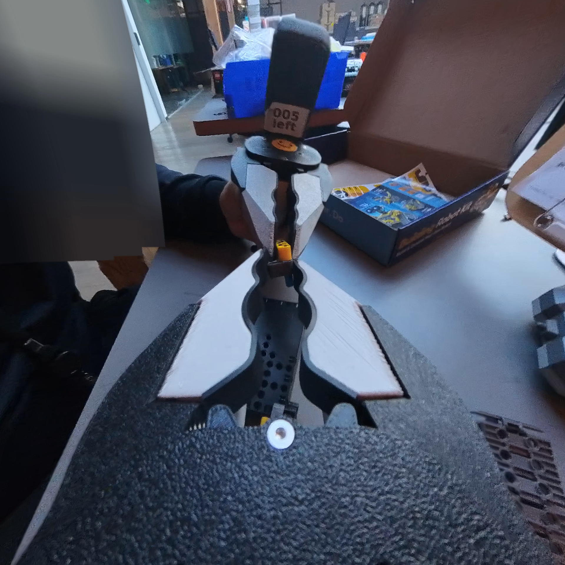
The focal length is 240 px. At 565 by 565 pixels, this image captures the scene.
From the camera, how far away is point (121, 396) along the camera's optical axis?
0.062 meters

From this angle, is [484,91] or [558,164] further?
[484,91]

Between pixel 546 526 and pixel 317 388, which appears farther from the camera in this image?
pixel 546 526

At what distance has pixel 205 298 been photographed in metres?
0.100

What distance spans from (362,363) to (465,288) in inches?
10.50

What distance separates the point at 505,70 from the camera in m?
0.333

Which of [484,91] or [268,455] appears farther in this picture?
[484,91]

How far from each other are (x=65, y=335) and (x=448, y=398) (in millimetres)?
383

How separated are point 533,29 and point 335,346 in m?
0.527

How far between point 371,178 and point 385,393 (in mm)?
500

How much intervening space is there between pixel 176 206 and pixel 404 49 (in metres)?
0.513

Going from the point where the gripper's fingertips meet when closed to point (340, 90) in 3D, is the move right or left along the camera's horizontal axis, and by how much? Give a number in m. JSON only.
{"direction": "right", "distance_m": 0.141}

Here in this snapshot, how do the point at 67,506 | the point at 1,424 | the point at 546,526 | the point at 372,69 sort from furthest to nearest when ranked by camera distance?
1. the point at 372,69
2. the point at 1,424
3. the point at 546,526
4. the point at 67,506

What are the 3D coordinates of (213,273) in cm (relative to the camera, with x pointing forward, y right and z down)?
(31.4, -9.1, -1.2)

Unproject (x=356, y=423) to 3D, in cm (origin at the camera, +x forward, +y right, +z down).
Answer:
(5.9, 1.8, 3.5)

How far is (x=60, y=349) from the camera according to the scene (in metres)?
0.258

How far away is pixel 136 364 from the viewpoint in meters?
0.071

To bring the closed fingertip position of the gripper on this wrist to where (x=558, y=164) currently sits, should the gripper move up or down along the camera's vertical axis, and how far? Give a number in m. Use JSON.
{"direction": "up", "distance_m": 0.100}

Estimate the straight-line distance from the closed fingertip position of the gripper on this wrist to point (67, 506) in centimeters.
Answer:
12.8

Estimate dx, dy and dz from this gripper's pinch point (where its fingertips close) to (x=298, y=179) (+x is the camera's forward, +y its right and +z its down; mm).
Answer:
(50, 14, -74)

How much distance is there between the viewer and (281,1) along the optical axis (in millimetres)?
4428

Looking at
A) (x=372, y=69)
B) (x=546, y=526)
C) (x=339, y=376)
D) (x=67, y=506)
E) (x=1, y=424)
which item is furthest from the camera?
(x=372, y=69)

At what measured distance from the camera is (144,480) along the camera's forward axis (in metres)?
0.045

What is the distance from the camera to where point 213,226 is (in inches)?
12.94

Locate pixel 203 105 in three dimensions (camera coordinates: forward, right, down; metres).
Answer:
(4.570, -1.523, -3.406)

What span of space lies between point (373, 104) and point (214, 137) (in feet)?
11.356

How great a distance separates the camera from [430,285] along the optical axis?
0.273 metres
